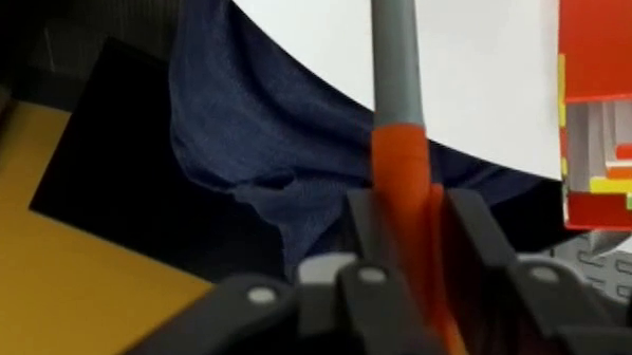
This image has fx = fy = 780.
Depth reading at the marker @ [397, 20]? Answer: 19.0cm.
How far does point [93, 256] lie from the point of view of this shot? Answer: 158.4cm.
Of the two, point [38, 300] and point [359, 285], which one is farther back? Answer: Point [38, 300].
How far are point [93, 256] and point [493, 85] from each other? Answer: 126.7cm.
Determine whether point [323, 131] or point [453, 272] is closer to the camera. Answer: Point [453, 272].
What's the depth of point [388, 147] in this frame? Answer: 17.4cm.
Depth estimate for point [493, 85], please. Answer: 47.1cm.
